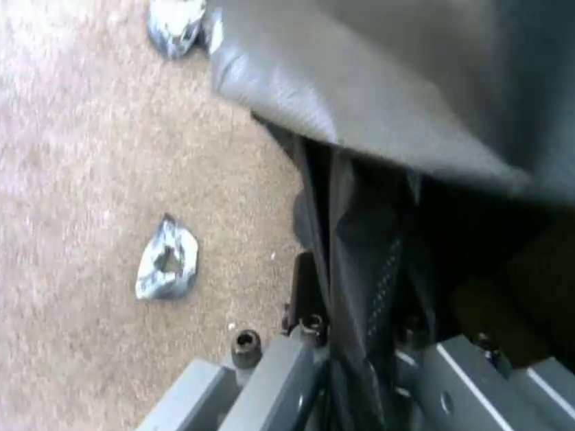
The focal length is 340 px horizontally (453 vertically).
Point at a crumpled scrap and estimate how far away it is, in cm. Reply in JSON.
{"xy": [168, 259], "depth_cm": 31.4}
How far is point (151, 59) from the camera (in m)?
0.344
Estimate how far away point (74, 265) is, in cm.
29.8
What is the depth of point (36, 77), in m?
0.316
